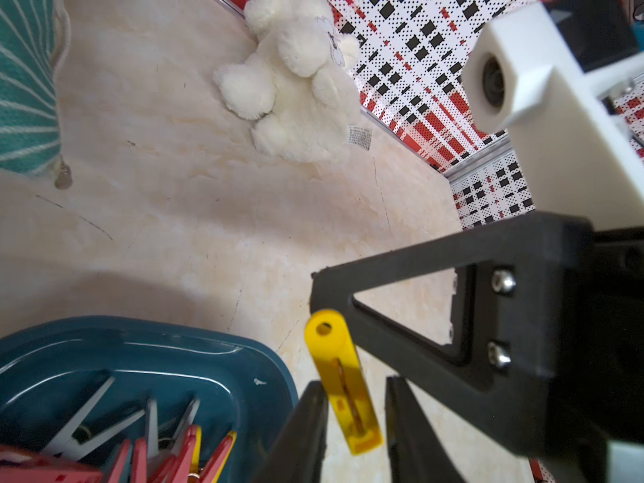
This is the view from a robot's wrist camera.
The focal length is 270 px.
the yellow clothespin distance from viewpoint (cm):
8.3
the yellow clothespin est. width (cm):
1.2
